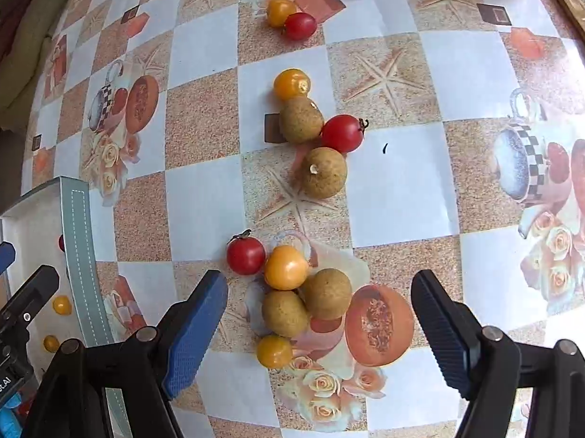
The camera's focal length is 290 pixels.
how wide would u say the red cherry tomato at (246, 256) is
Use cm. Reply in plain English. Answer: From the image, the width of the red cherry tomato at (246, 256) is estimated at 2 centimeters.
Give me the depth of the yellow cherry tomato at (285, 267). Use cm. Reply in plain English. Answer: The distance between the lens and the yellow cherry tomato at (285, 267) is 15 centimeters.
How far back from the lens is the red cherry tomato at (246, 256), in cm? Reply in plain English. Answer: The z-distance from the camera to the red cherry tomato at (246, 256) is 16 centimeters.
